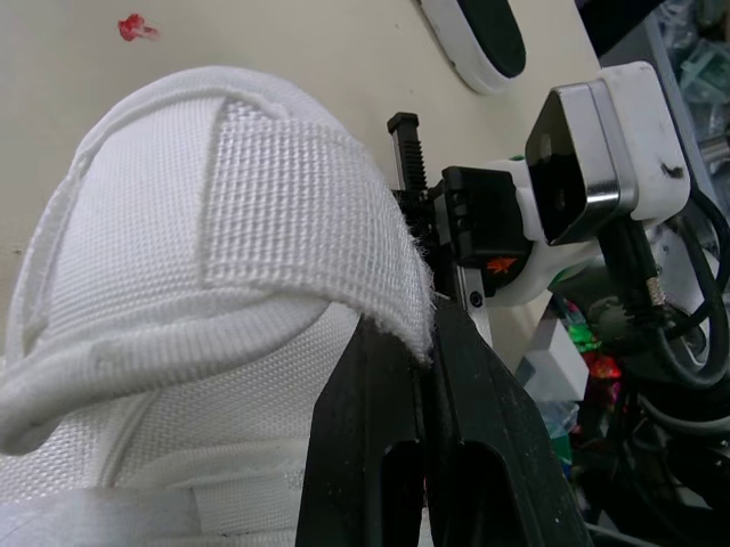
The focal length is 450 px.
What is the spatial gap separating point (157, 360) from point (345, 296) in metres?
0.026

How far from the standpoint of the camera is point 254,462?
0.114 m

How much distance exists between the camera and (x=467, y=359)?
69mm

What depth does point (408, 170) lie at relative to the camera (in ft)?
0.644

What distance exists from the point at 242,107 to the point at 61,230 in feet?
0.118

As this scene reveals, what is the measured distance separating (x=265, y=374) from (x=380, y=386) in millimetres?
65

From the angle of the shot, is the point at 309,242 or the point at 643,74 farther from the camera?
the point at 643,74

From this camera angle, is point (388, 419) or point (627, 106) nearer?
point (388, 419)

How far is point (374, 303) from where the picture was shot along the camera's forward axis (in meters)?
0.065

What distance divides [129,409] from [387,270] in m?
0.073

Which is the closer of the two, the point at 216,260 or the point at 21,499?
the point at 216,260

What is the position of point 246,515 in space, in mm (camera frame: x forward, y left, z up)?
(104, 28, -57)

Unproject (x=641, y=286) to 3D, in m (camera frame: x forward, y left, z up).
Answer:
(0.127, -0.079, -0.004)

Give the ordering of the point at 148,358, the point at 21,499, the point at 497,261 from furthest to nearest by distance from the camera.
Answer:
the point at 497,261 → the point at 21,499 → the point at 148,358

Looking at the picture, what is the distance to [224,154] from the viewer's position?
0.068 meters

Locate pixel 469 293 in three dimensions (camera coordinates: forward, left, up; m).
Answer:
(0.168, -0.039, -0.007)

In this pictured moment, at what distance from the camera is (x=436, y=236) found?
0.568 feet

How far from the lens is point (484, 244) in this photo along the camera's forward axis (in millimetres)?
162

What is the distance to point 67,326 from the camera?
0.061m

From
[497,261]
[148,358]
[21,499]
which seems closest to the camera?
[148,358]

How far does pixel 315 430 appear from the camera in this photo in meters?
0.064

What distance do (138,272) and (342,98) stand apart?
198mm

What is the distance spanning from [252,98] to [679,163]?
11.0 cm
